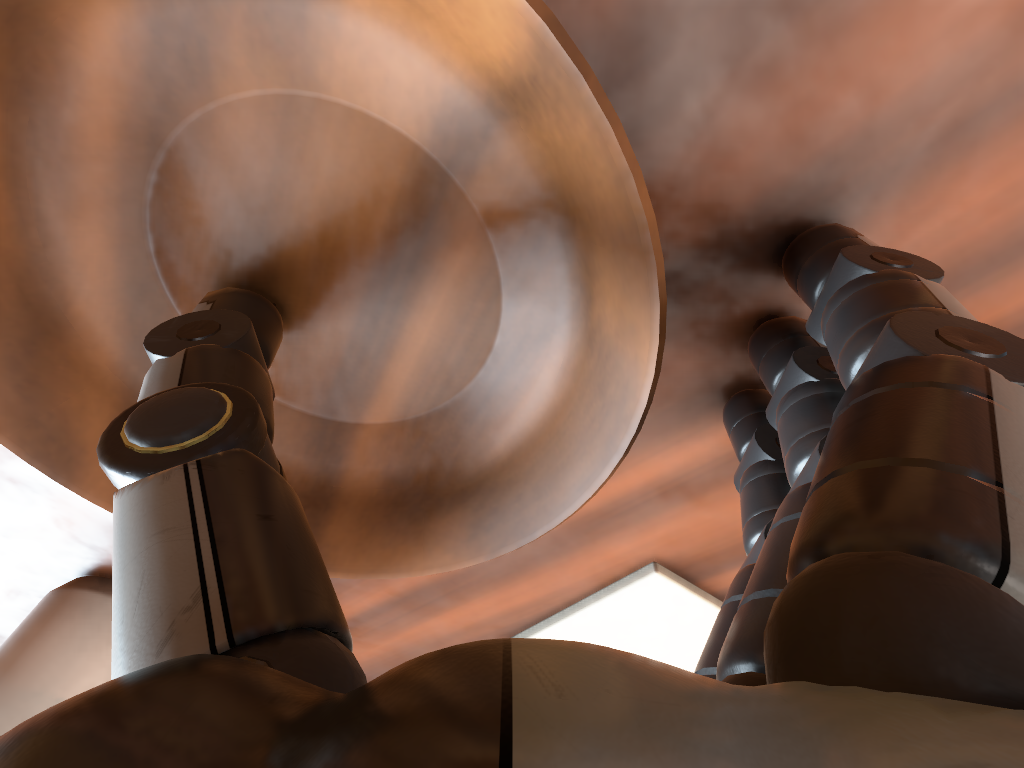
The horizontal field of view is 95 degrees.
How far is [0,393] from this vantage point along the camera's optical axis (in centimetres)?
14.0

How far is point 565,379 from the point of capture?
0.506ft

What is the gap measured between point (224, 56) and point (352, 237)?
51mm

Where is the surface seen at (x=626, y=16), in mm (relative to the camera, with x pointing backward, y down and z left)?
(-114, -90, -28)

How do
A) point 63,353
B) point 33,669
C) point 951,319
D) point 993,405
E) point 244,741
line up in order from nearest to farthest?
point 244,741 → point 993,405 → point 951,319 → point 63,353 → point 33,669

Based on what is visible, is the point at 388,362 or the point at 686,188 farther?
the point at 388,362

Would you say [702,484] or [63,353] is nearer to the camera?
[63,353]

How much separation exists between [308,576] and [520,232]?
0.102m

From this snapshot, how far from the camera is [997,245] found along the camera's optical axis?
14.3 cm

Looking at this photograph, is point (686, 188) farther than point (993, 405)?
Yes

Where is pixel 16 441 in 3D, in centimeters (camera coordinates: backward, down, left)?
(-14.4, 1.8, 15.3)

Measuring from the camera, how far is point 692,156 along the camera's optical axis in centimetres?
13.2

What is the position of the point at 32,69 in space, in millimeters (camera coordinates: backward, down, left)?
(-110, -74, 113)

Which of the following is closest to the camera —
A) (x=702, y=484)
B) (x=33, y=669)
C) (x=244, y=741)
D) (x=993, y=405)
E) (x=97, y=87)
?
(x=244, y=741)

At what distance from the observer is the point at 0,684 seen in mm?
233

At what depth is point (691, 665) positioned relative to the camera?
304 mm

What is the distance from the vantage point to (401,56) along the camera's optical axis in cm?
10.9

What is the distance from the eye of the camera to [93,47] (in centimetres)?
11.0

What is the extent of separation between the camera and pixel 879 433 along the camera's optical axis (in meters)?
0.063

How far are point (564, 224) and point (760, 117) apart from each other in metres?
0.060

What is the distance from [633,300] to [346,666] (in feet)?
0.302

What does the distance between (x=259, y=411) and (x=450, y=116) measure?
0.085 m

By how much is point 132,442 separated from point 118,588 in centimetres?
2.9
